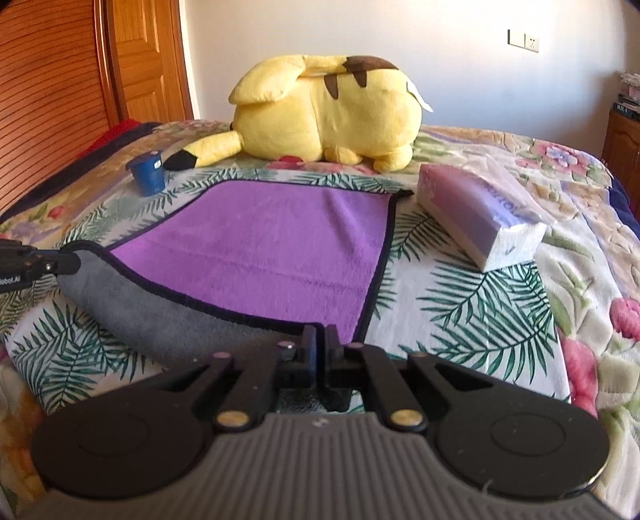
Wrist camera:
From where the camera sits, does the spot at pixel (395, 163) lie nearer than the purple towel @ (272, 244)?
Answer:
no
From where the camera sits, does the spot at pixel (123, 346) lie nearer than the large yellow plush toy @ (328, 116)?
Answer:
yes
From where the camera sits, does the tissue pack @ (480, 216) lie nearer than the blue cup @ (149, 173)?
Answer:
yes
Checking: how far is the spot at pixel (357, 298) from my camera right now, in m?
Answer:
Approximately 0.241 meters.
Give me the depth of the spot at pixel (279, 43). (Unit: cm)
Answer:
The camera is 125.6 centimeters from the spot at pixel (279, 43).
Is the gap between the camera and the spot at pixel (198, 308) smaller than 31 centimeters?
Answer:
yes
